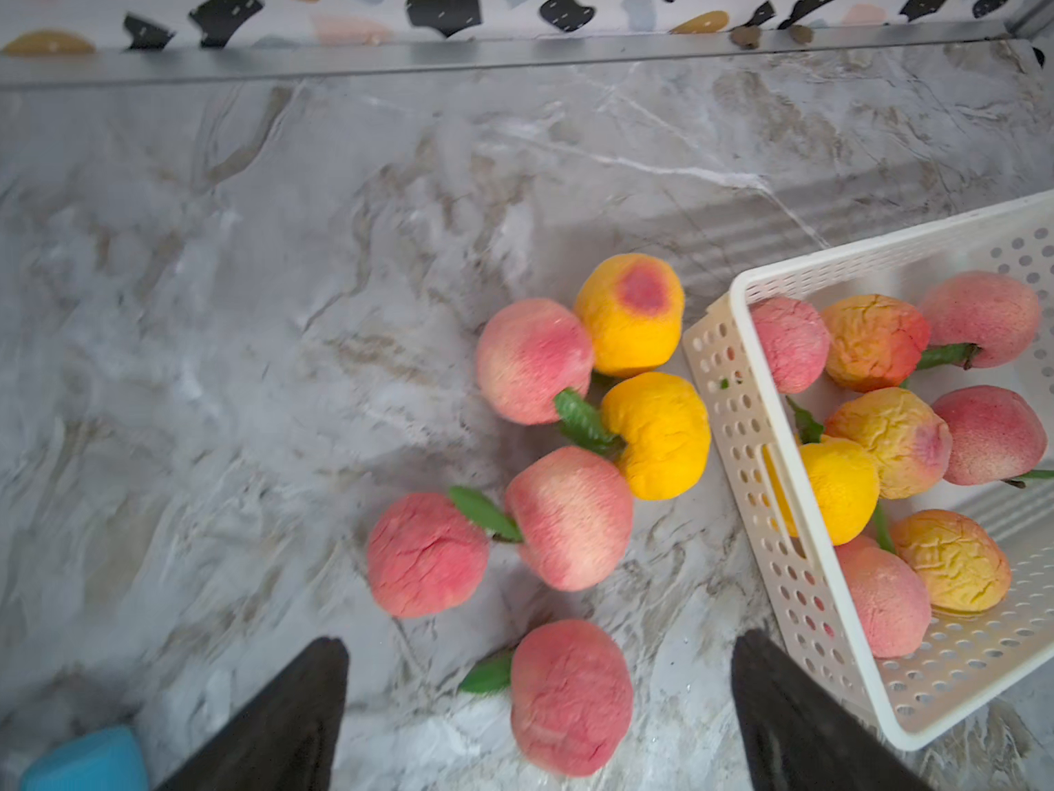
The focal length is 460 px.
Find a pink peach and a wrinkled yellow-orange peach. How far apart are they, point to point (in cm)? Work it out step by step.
Pink peach: at (536, 350), depth ≈ 24.6 cm
Wrinkled yellow-orange peach: at (889, 422), depth ≈ 29.9 cm
Difference across the image ≈ 23.1 cm
Depth difference = 29.9 - 24.6 = 5.3 cm
Total distance = sqrt(difference across the image^2 + depth difference^2) = sqrt(23.1^2 + 5.3^2) = 23.7 cm
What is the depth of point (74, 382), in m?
0.256
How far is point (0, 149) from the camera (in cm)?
26.8
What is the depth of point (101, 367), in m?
0.260
